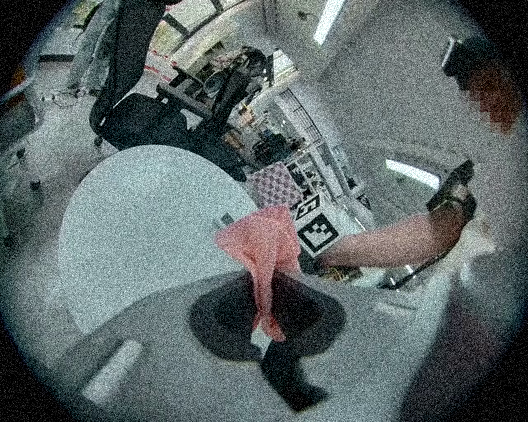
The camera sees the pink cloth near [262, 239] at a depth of 0.097 m.
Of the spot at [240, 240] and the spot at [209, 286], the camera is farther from the spot at [240, 240].
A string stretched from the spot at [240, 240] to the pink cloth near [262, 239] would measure 0.019 m.
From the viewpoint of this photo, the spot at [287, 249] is 0.100 m away.
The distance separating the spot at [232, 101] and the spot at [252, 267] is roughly 0.754 m.
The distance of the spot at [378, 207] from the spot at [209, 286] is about 5.106 m.
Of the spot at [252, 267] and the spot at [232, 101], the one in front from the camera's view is the spot at [252, 267].
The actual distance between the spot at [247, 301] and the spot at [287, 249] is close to 0.054 m.
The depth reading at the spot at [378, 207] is 3.322 m.
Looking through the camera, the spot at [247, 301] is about 0.086 m away.
